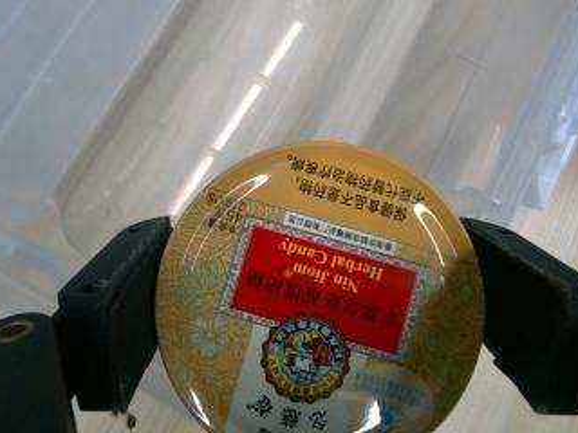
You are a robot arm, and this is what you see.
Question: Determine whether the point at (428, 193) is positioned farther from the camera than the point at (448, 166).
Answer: nope

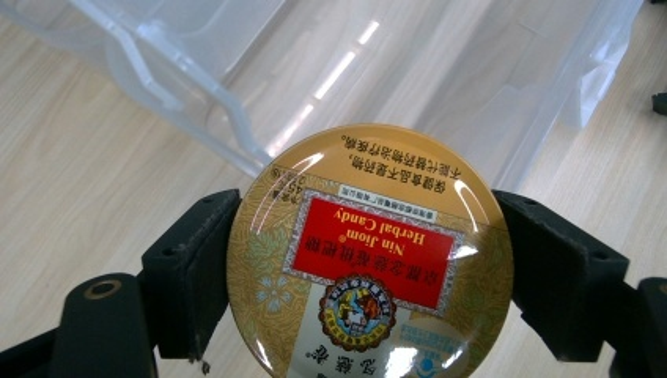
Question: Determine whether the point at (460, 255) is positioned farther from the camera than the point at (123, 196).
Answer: nope

